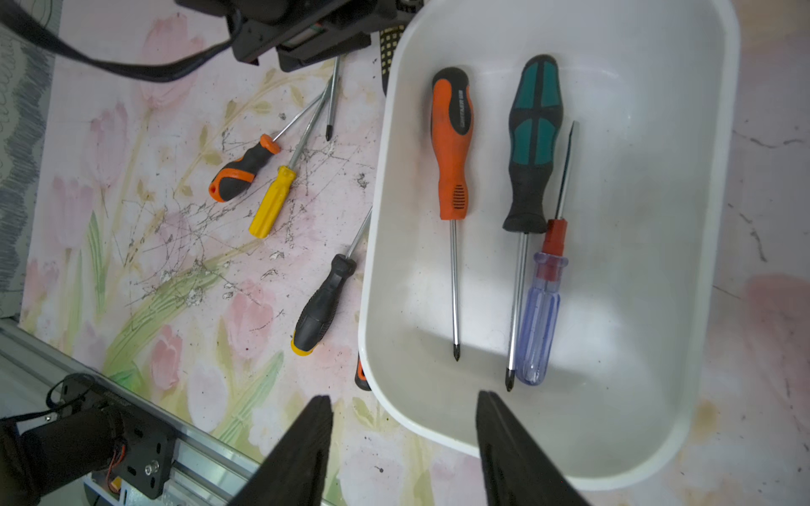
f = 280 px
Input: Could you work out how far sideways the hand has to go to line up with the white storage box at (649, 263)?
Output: right by 5.6 inches
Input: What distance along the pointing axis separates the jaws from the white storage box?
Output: about 3.1 inches
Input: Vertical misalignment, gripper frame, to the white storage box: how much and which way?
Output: up by 0.3 inches
